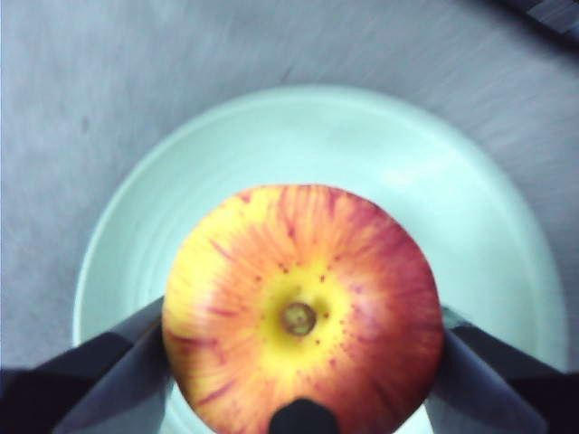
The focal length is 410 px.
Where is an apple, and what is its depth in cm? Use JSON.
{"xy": [302, 296], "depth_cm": 9.5}
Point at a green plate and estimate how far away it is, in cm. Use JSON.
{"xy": [363, 142], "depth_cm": 22.5}
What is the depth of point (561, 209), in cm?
21.2
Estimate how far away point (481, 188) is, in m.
0.211
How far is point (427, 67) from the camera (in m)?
0.247
